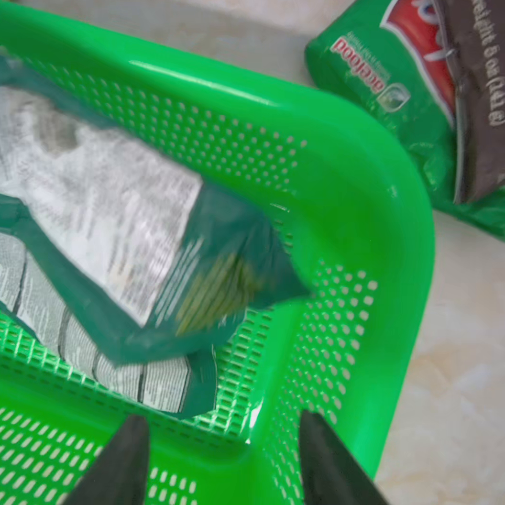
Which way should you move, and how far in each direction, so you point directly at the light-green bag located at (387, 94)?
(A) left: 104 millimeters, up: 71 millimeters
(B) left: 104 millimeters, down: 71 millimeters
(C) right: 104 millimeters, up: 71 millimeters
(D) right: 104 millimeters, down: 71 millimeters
(C) right: 104 millimeters, up: 71 millimeters
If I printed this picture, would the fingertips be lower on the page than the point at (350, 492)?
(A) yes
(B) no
(B) no
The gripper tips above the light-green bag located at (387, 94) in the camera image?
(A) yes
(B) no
(B) no
